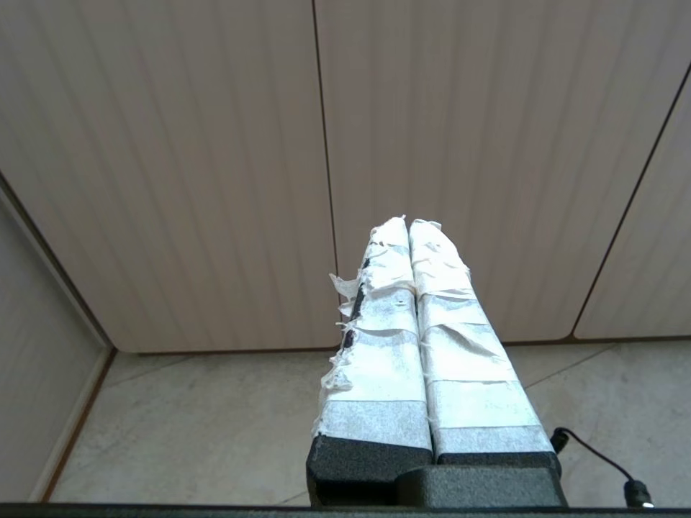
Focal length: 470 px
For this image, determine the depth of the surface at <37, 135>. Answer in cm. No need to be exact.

59 cm

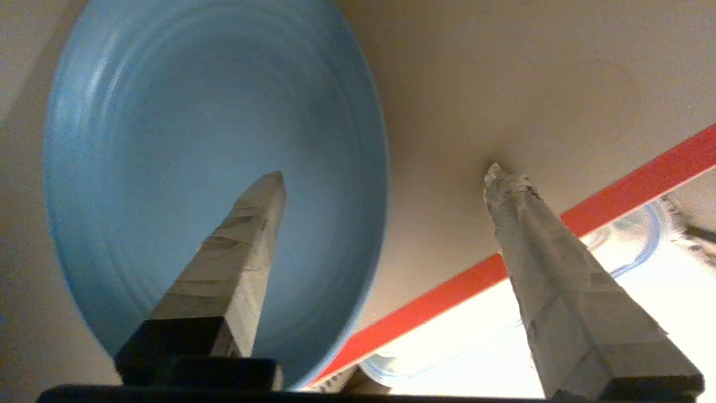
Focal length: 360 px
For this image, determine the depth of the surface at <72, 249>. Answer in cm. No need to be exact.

19 cm

